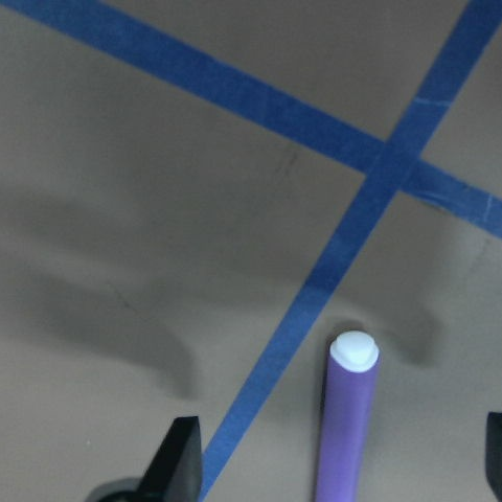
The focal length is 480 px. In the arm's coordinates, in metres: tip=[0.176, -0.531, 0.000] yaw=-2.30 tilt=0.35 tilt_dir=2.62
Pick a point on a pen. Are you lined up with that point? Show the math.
Pen: at (344, 417)
Spot straight below the gripper: (339, 422)
Offset right in the picture ≈ 0.001 m
Offset up in the picture ≈ 0.001 m
Picture right, in the arm's axes = (cos(yaw), sin(yaw)) = (cos(-2.30), sin(-2.30)) = (-0.666, -0.746)
Picture up, in the arm's axes = (-sin(yaw), cos(yaw)) = (0.746, -0.666)
Move = offset right × picture right + offset up × picture up = 0.001 × (-0.666, -0.746) + 0.001 × (0.746, -0.666) = (0.000, -0.001) m
Target = tip + move = (0.176, -0.531) + (0.000, -0.001) = (0.176, -0.532) m
Distance to move = √(0.000² + (-0.001)²) = 0.001 m
Lined up (within 0.02 m)? 0.001 < 0.02, so yes
